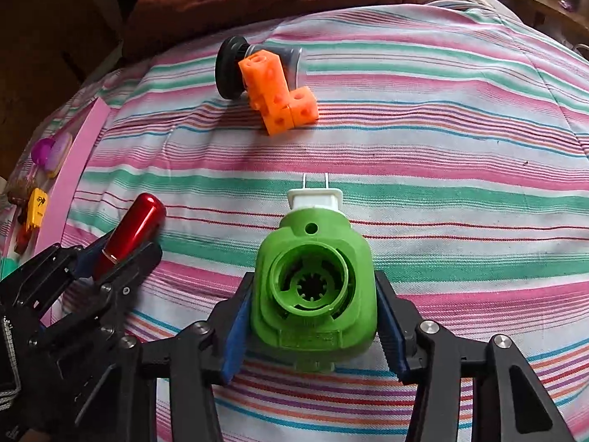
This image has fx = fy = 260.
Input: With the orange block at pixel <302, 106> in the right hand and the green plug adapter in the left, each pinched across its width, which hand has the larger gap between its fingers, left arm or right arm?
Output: left arm
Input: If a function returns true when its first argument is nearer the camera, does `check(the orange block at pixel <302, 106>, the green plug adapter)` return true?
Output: no
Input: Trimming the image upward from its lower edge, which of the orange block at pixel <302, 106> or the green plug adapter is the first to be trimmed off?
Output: the green plug adapter
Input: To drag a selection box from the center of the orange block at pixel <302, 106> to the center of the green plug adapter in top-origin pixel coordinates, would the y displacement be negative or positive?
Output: positive
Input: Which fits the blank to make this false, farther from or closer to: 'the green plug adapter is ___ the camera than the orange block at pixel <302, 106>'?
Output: farther from
